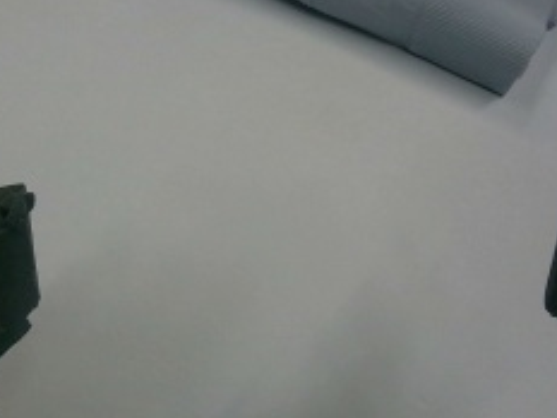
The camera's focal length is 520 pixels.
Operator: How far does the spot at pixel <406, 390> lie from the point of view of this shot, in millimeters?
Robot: Its depth is about 163 mm.
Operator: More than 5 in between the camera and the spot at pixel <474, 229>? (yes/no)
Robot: Yes.
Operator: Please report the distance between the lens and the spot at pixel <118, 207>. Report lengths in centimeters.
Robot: Close to 19.2 cm.
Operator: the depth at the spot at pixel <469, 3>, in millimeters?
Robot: Approximately 254 mm.
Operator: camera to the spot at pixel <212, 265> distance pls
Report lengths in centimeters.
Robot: Somewhere near 18.1 cm.
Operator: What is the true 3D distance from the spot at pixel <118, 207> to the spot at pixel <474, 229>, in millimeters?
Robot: Close to 136 mm.
